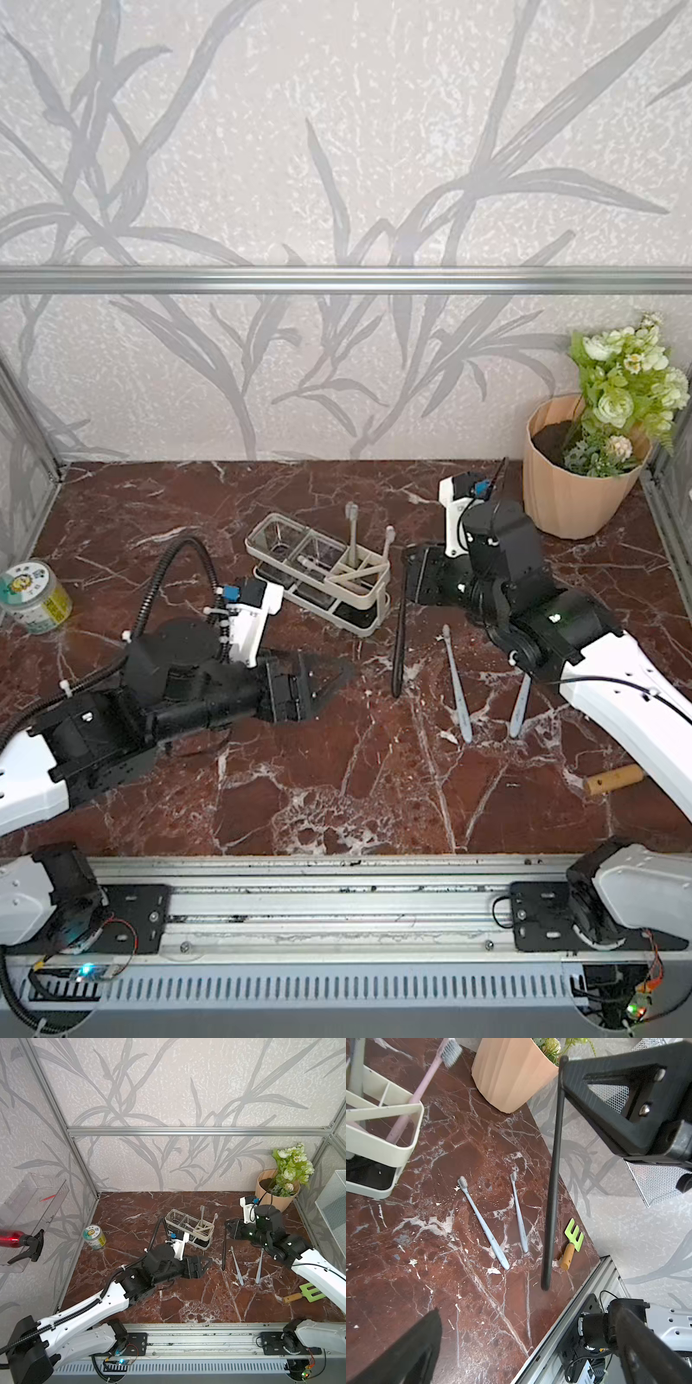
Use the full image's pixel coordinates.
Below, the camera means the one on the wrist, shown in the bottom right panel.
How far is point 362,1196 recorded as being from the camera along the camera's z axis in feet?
0.87

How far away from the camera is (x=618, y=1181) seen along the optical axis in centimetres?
63.1

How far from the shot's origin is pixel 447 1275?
0.30 meters

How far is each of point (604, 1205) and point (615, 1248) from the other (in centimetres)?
15.1

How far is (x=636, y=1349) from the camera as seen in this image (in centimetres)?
7.5

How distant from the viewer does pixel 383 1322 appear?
23.3 cm

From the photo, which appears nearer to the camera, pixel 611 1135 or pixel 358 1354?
pixel 611 1135

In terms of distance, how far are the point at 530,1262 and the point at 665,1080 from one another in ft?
1.18

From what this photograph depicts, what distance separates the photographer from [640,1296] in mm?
656

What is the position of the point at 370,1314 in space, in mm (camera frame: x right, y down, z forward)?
(-168, 110, 228)

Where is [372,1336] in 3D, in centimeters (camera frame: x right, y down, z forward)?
(-16.1, 13.0, 22.3)

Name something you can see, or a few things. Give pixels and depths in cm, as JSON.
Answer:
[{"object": "holder", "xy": [372, 1148], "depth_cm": 19.8}]

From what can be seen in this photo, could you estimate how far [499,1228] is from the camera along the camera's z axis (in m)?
0.40

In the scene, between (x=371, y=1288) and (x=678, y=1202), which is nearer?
(x=371, y=1288)

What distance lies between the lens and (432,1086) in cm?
42.2

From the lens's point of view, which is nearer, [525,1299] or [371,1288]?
[371,1288]

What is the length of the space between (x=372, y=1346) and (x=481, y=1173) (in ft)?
1.00

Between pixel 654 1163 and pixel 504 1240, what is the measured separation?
29.7 cm
